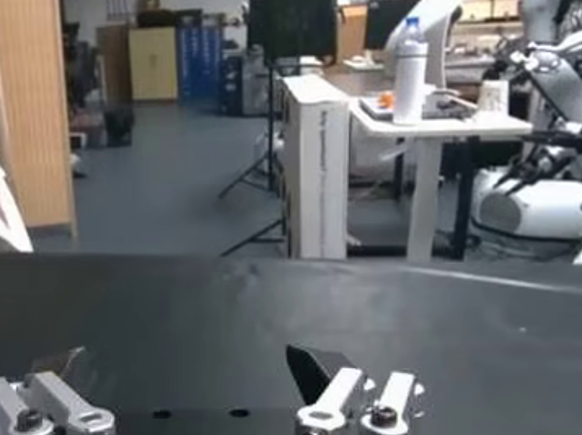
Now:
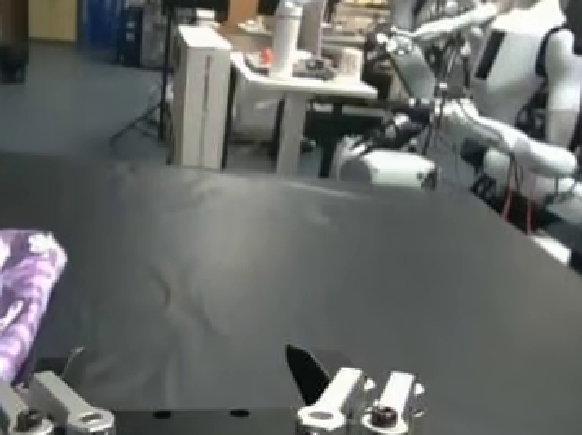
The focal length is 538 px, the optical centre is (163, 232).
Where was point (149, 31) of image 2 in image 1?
[250, 80]
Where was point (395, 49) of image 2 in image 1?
[536, 67]
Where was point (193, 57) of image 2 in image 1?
[306, 114]
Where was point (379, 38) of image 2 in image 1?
[514, 57]
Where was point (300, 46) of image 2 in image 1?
[425, 83]
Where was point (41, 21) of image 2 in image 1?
[144, 83]
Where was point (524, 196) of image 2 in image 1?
out of view
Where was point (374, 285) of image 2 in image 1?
out of view
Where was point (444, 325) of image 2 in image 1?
out of view
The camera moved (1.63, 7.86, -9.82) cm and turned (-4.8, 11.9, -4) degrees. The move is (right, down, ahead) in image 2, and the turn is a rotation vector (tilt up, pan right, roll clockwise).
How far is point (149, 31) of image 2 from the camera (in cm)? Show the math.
Match in image 1: (250, 80)
Lens distortion: small
Corrected for the turn = (250, 80) rotated by (4.8, -11.9, 4) degrees = (150, 35)
Parallax in y = 35 - 31 = 4 px, too small to triangulate
Estimated depth ≈ 631.5 cm
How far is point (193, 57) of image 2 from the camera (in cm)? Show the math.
Match in image 1: (306, 114)
Lens distortion: small
Corrected for the turn = (306, 114) rotated by (4.8, -11.9, 4) degrees = (202, 77)
Parallax in y = 77 - 57 = 20 px
Pixels from centre = 77 - 232 = -155 px
Depth = (focal length · move down - pixels from centre · move ahead) / parallax = (538 · 7.86 - (-155) · (-9.82)) / 20 = (4228.68 - 1522.1) / 20 = 2706.58 / 20 = 135.3 cm
